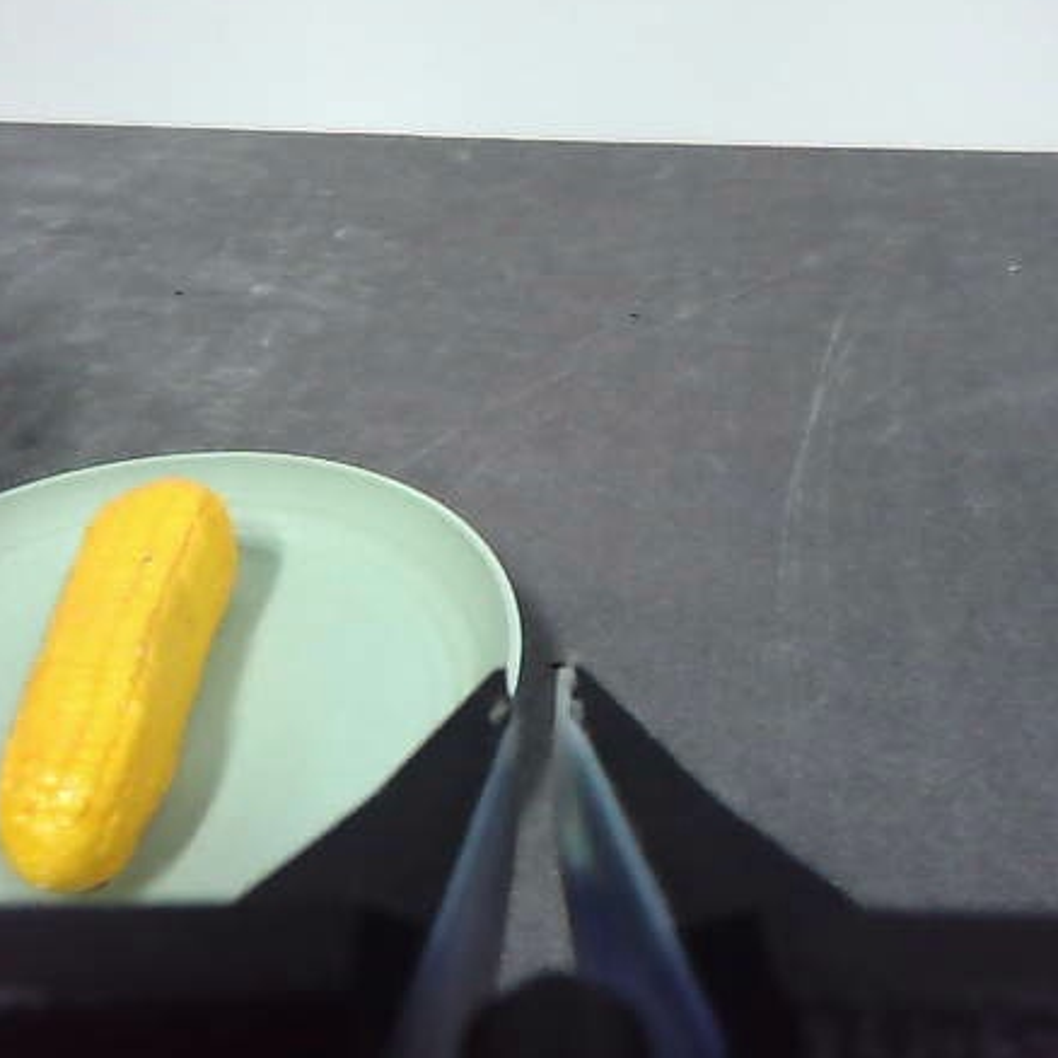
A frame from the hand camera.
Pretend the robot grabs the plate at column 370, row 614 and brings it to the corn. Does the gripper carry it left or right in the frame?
Left.

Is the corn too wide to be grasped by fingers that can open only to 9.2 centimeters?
No.

